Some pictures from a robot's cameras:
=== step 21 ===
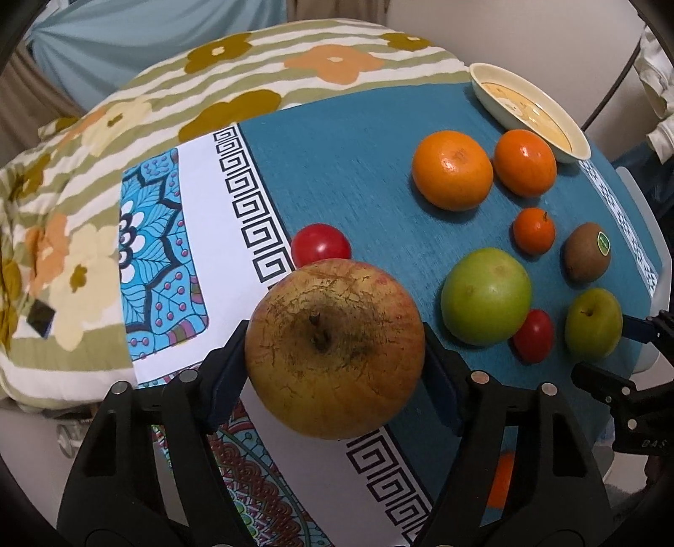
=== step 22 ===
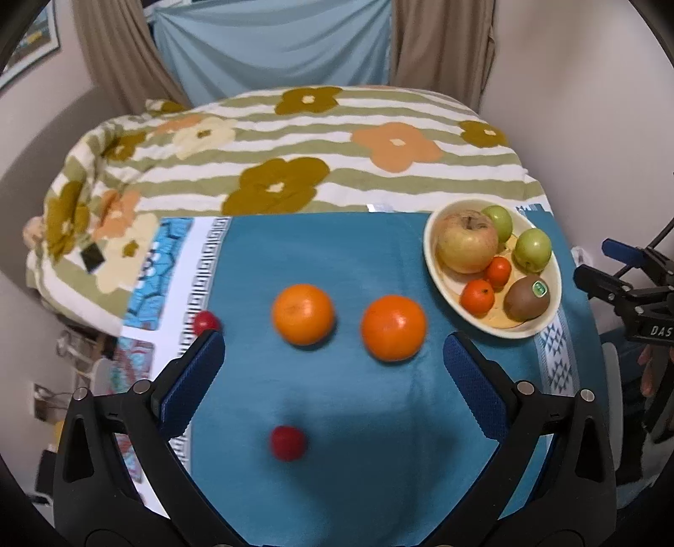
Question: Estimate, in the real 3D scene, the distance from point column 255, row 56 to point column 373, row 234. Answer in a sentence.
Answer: The vector from point column 255, row 56 to point column 373, row 234 has a length of 54.9 in.

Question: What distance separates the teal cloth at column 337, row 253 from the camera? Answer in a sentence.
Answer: Along the camera's viewing axis, the teal cloth at column 337, row 253 is 12.3 in out.

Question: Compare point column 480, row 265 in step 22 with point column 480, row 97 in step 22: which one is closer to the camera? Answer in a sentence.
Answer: Looking at point column 480, row 265 in step 22 and point column 480, row 97 in step 22, the camera sits closer to point column 480, row 265 in step 22.

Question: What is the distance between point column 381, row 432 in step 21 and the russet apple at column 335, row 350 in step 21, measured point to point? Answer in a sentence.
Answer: Measured in 3D, the distance from point column 381, row 432 in step 21 to the russet apple at column 335, row 350 in step 21 is 3.1 in.

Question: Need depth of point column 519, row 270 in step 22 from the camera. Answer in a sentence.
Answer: The estimated depth of point column 519, row 270 in step 22 from the camera is 11.1 in.

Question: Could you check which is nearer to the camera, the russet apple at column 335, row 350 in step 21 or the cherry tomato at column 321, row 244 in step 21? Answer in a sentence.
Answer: Of the russet apple at column 335, row 350 in step 21 and the cherry tomato at column 321, row 244 in step 21, the shallower in depth is the russet apple.

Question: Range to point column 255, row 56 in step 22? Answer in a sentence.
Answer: The camera sees point column 255, row 56 in step 22 at a depth of 41.7 in.

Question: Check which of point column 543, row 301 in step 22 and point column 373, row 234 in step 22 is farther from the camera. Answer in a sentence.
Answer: Comparing how far point column 543, row 301 in step 22 and point column 373, row 234 in step 22 are from the camera, the farther is point column 373, row 234 in step 22.

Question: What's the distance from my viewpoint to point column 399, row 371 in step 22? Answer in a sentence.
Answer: The distance between the camera and point column 399, row 371 in step 22 comes out to 9.1 in.

